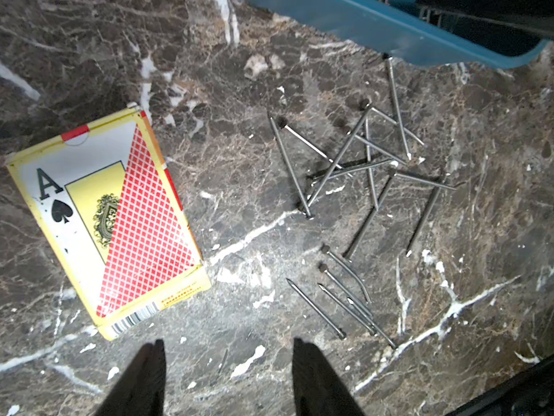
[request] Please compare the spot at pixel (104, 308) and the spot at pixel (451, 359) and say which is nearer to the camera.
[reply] The spot at pixel (104, 308).
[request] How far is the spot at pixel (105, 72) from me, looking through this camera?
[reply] Looks like 14.7 centimeters.
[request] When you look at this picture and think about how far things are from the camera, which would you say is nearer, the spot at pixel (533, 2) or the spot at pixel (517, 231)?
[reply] The nearer one is the spot at pixel (533, 2).
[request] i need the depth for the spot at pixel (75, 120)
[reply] That's 14.5 centimeters.
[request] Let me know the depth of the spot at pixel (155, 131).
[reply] Roughly 16.6 centimeters.
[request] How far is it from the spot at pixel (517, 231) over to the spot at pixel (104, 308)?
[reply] My estimate is 39.4 centimeters.
